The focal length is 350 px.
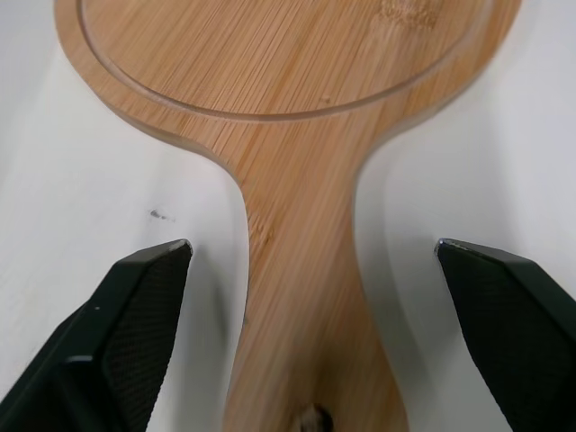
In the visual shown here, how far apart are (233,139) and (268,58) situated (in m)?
0.037

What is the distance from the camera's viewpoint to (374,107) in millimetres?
116

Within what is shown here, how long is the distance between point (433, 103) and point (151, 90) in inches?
3.86

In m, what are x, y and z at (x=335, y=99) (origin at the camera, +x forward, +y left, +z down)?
(0.118, -0.015, -0.040)

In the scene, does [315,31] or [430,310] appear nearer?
[430,310]

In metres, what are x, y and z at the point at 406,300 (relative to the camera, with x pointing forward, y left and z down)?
(0.096, -0.032, 0.023)

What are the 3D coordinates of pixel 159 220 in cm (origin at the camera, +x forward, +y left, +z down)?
(11.3, 4.2, 0.1)

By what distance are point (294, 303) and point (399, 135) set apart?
6.5 cm

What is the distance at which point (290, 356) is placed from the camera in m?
0.089

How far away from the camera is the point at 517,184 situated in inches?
4.53

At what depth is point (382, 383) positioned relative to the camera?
85 millimetres

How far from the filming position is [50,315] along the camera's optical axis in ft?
0.361

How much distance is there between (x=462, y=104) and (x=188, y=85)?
3.78 inches

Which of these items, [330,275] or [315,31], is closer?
[330,275]

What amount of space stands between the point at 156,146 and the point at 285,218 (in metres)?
0.058

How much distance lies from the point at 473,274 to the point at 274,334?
0.167 ft

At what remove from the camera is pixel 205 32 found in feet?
0.444

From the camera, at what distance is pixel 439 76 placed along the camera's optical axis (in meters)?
0.119

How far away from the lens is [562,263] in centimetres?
10.4

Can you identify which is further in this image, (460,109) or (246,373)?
(460,109)

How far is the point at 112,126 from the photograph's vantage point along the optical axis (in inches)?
5.12
